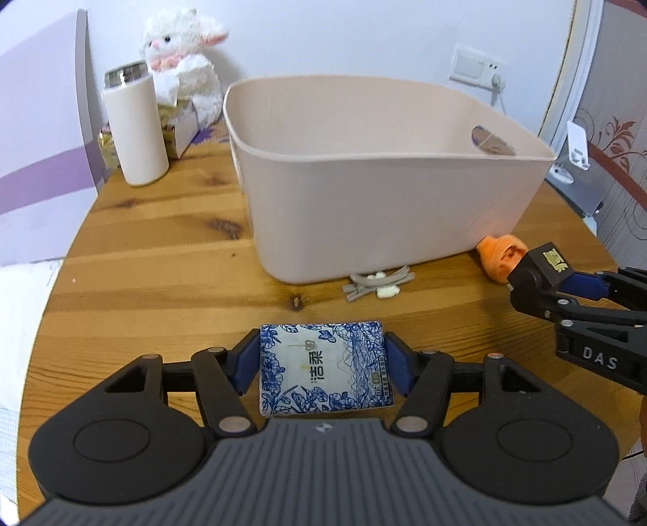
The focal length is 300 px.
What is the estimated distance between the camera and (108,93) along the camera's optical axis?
230mm

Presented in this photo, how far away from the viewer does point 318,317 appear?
22.5cm

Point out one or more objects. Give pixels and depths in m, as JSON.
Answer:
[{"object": "blue-and-white floral tissue pack", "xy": [324, 366], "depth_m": 0.131}, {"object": "gold-wrapped box", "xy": [180, 126], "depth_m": 0.363}, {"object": "plush lamb", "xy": [182, 53], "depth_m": 0.358}, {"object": "white flask", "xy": [136, 126], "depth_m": 0.273}, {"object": "beige plastic bin", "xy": [384, 178], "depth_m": 0.166}, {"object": "wooden table", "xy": [162, 251], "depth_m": 0.258}]

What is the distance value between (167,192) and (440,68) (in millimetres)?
625

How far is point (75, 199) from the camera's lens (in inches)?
18.55

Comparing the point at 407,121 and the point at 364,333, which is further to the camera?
the point at 407,121

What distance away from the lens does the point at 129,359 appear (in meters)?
0.183

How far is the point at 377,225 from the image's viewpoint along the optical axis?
20.0 centimetres

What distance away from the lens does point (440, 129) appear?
364 millimetres

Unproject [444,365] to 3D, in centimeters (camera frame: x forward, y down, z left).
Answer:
(9.0, 3.3, -3.9)

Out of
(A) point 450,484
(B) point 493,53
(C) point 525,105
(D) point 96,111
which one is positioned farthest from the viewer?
(C) point 525,105

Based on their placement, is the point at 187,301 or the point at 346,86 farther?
the point at 346,86

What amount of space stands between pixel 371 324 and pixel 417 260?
12.5cm

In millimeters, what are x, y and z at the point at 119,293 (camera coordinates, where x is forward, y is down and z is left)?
(220, 26, 180)

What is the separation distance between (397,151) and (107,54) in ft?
1.962

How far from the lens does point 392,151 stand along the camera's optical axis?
0.385 metres

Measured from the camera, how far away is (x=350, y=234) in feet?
0.655

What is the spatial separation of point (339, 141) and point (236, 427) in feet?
1.158
